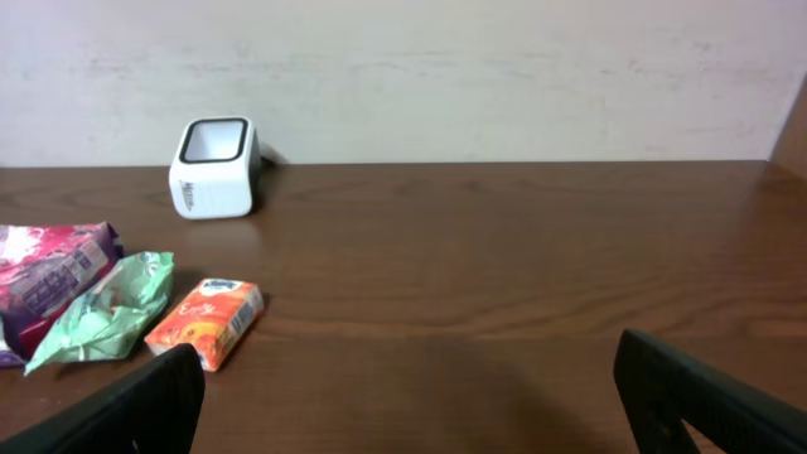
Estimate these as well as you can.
**Question:** If the small orange tissue pack at (206, 323) slid steadily leftward across the picture while the red-blue-white foil pack at (57, 257) stayed put, would their side-to-side gap shrink at first?
A. no
B. yes
**Answer:** B. yes

**Question:** Suppose the lens faces north horizontally: is the small orange tissue pack at (206, 323) more to the west or east of the image centre?
A. west
B. east
**Answer:** A. west

**Question:** Dragging the red-blue-white foil pack at (57, 257) to the right in the image: toward the centre or away from the centre?
A. away from the centre
B. toward the centre
**Answer:** B. toward the centre

